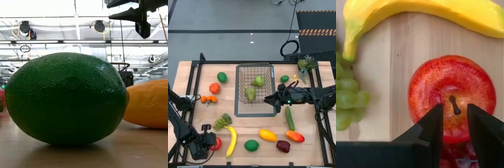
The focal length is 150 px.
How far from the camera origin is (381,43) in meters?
0.187

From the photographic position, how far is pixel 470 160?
14.2 centimetres

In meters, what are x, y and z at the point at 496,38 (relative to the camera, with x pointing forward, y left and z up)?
(0.179, -0.097, 0.058)

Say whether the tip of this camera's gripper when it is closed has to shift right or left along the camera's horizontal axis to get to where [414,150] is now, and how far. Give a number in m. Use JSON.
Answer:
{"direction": "left", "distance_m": 0.026}

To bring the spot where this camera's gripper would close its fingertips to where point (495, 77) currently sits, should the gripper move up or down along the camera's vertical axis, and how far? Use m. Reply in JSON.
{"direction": "up", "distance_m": 0.028}

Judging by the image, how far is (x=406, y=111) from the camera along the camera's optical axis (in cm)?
18.4

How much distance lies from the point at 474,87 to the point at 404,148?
0.093m

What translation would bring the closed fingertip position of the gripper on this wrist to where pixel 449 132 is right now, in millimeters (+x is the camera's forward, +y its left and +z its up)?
(6, 2, -17)

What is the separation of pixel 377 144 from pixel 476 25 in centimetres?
16.1

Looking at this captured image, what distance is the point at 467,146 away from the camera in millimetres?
150

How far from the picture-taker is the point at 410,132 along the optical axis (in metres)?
0.067

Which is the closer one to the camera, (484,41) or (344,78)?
(344,78)

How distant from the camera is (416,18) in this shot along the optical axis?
18.5 cm

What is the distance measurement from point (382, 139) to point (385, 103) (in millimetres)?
44

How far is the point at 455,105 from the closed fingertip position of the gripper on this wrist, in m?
0.007

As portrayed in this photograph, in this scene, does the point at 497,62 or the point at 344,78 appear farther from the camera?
the point at 497,62

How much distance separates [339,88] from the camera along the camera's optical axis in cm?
14.8

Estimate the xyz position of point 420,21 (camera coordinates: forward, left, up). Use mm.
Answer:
(185, -1, 75)

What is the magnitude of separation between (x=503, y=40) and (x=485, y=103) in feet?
0.361

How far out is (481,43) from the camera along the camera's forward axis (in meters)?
0.180

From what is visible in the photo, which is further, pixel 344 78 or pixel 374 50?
pixel 374 50

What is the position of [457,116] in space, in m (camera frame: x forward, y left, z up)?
(0.112, -0.029, -0.025)

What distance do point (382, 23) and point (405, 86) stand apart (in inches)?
3.12

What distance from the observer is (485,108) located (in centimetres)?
11.4

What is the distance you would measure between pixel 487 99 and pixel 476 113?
1.49 inches
